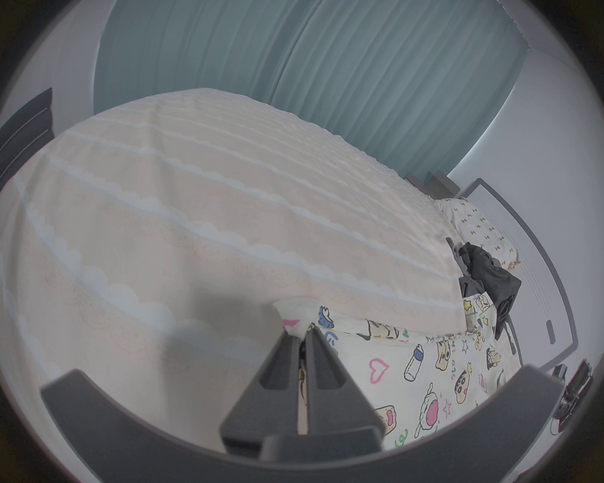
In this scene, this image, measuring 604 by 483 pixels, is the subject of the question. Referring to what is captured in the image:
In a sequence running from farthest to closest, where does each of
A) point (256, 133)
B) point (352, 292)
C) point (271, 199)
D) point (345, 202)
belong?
point (256, 133)
point (345, 202)
point (271, 199)
point (352, 292)

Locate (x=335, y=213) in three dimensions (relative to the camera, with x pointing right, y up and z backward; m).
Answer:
(0.049, 0.041, -0.229)

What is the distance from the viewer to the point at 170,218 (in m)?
0.114

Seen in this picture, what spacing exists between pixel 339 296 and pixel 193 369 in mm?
122

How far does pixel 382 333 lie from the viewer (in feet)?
0.396

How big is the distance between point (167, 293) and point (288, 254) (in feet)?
0.324

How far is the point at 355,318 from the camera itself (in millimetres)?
124

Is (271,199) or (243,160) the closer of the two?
(271,199)

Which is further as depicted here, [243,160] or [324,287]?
[243,160]

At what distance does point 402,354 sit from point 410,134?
58.88 inches

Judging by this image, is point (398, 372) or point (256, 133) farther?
point (256, 133)

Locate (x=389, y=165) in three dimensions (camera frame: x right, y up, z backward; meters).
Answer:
(0.758, 0.651, -1.208)

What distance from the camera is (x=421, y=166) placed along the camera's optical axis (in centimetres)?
123.3

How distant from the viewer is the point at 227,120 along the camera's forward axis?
31.5 cm

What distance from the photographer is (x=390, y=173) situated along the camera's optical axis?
77.3 centimetres

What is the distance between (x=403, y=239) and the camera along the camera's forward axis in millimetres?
287

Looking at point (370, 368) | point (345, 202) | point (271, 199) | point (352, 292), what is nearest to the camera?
point (370, 368)

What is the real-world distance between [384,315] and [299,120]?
84.5cm

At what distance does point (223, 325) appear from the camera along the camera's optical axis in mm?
88

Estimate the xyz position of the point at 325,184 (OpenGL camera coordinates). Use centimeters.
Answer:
(4.3, 10.1, -27.9)

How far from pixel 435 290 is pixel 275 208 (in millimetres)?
294

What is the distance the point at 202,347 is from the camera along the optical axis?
7.4 cm

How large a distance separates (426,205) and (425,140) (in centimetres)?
79.9
